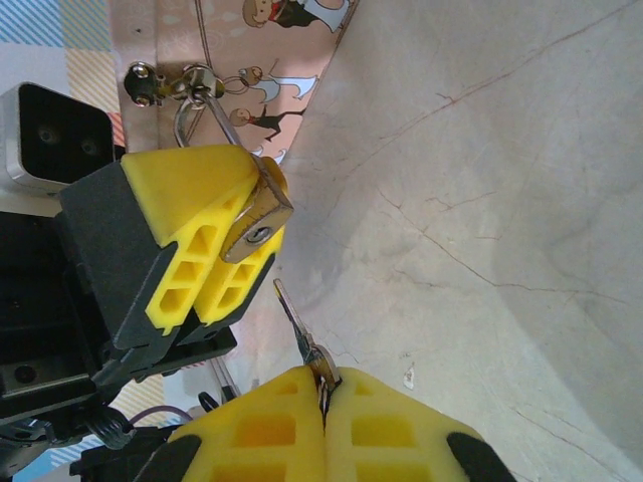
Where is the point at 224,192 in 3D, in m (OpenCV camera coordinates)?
(-0.028, -0.015, 0.119)

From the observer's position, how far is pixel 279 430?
0.07m

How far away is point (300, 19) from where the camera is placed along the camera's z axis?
146 millimetres

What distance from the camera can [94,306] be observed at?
0.14m

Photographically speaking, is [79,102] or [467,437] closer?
[467,437]

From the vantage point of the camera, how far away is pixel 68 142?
169mm

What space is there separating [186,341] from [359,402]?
0.10 meters

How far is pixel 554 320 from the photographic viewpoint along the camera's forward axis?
0.286 feet

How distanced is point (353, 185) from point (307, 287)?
0.08 m

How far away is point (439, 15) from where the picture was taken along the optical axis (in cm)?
11.0

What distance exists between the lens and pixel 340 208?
0.578 ft

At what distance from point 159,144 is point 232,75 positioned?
0.05m

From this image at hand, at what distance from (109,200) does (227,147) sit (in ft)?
0.13

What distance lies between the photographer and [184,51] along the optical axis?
14.3 cm

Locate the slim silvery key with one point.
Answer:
(298, 326)

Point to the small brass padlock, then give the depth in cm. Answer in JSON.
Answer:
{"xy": [259, 216], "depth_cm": 12.6}

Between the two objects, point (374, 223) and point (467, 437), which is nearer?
point (467, 437)

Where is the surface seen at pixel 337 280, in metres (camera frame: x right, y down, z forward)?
(0.010, 0.018, 0.185)

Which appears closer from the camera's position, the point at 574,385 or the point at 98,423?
the point at 574,385
